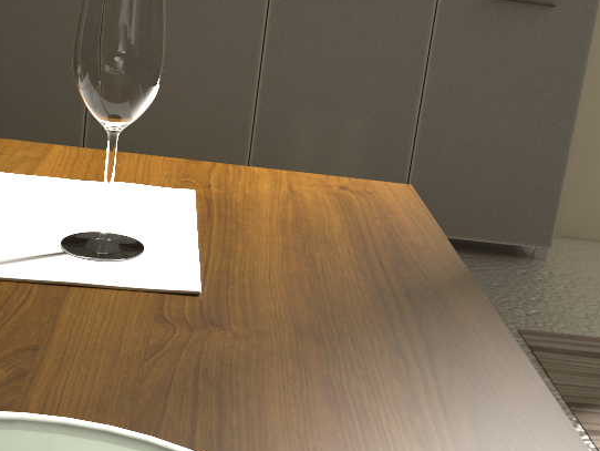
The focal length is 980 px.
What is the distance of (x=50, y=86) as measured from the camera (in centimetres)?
336

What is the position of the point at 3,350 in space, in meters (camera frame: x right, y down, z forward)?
(-0.19, 0.08, 0.64)

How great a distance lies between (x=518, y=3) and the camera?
3.38m

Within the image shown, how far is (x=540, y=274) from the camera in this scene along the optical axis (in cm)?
352

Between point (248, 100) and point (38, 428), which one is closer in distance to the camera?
point (38, 428)

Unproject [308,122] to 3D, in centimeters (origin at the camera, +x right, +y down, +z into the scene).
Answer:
(3, -36, 345)

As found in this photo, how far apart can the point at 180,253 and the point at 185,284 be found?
0.07 metres

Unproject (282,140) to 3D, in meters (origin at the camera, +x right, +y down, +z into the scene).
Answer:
(-0.06, -0.30, 3.47)

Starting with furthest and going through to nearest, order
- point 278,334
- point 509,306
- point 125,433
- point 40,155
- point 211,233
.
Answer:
point 509,306 > point 40,155 > point 211,233 > point 278,334 > point 125,433

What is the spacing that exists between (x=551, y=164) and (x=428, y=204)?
471 mm

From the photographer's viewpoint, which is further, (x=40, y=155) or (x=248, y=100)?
(x=248, y=100)

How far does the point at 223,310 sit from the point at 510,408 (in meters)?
0.22

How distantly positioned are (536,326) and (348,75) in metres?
1.07

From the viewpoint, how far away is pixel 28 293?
2.40 feet

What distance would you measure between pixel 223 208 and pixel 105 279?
0.83 ft

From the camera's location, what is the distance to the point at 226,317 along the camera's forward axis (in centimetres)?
74

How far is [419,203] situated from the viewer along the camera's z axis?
1.13 metres

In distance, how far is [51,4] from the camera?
3275 millimetres

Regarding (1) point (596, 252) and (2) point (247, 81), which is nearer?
(2) point (247, 81)

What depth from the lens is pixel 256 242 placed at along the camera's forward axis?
3.00 feet

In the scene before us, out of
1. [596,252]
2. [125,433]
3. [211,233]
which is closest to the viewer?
[125,433]

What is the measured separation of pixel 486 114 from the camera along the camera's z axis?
3.49 meters

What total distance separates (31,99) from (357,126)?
1.13m
